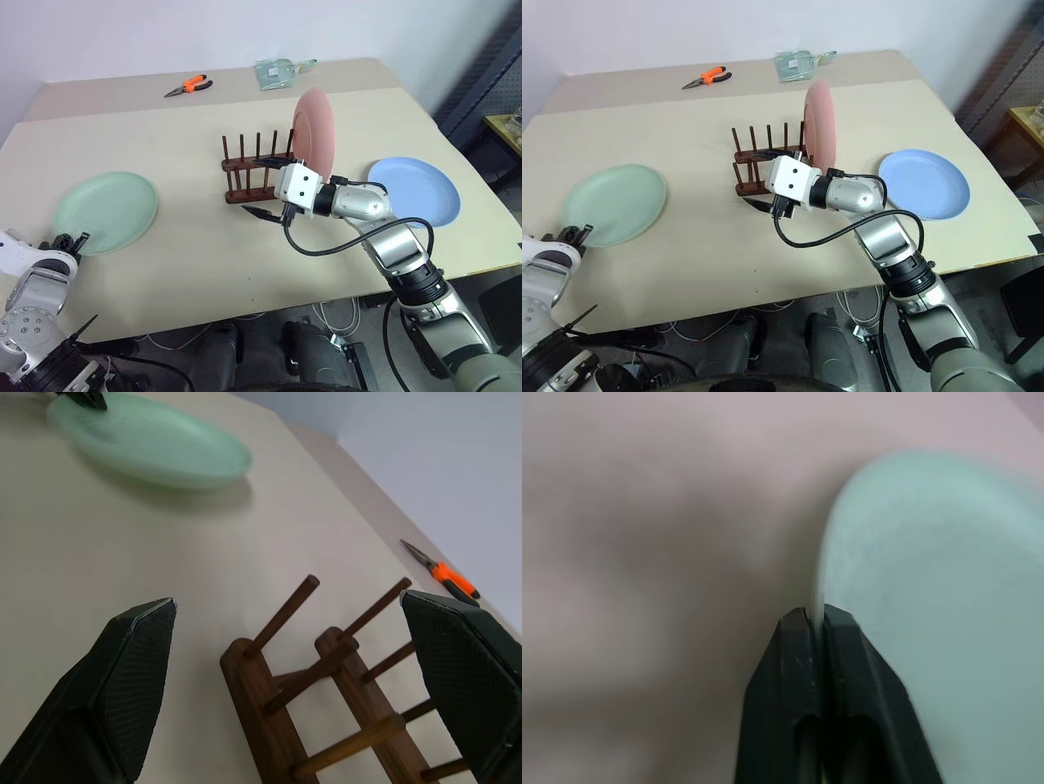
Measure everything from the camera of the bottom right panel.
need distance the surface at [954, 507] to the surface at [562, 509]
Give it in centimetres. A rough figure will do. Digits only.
17
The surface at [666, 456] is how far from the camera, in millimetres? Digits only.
113
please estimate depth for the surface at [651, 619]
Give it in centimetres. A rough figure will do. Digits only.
9
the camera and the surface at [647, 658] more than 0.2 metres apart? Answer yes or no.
no
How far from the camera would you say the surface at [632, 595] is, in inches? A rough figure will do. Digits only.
4
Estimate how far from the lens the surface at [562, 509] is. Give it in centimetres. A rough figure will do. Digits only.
9
